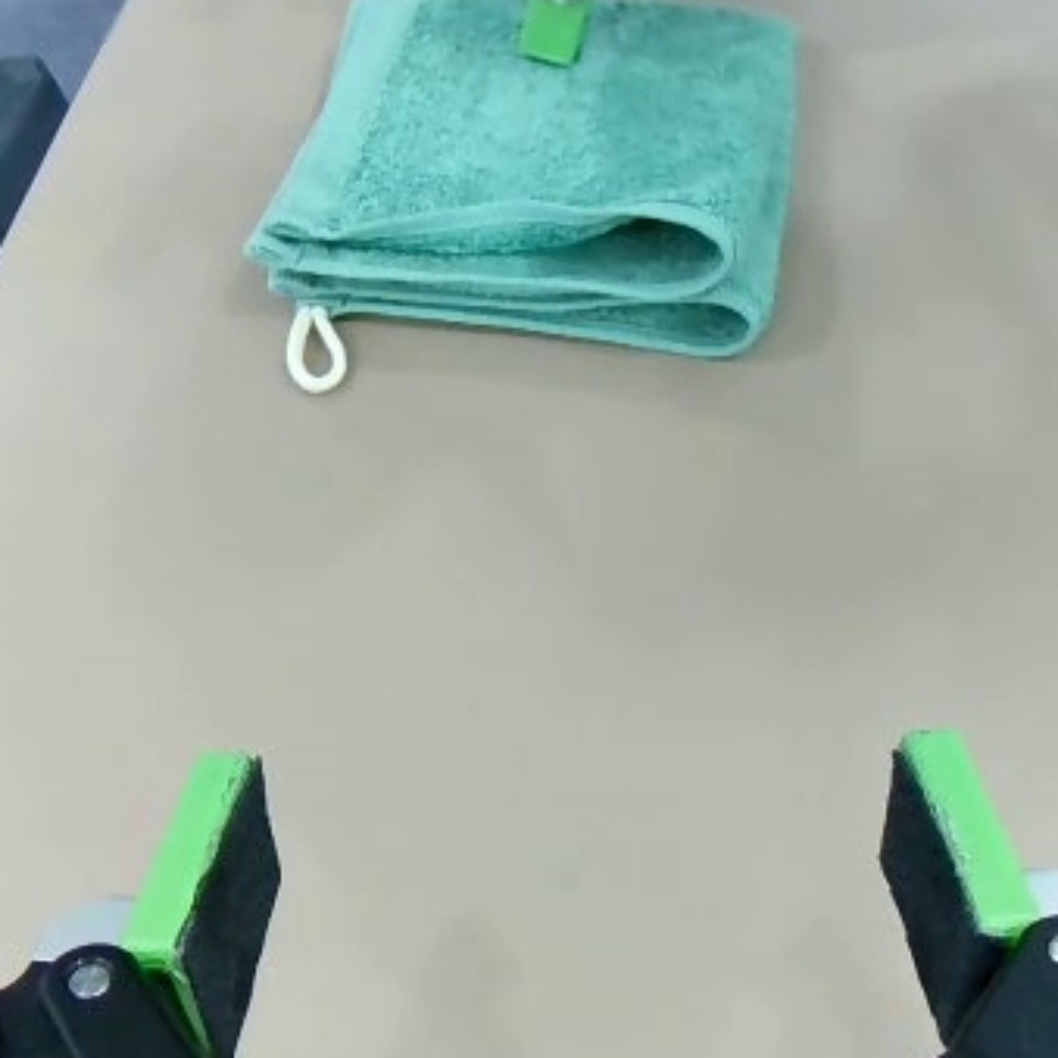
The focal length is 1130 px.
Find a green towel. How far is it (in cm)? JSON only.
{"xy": [472, 185], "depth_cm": 38.1}
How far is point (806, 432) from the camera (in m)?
0.351
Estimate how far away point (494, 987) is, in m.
0.256
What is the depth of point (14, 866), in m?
0.270
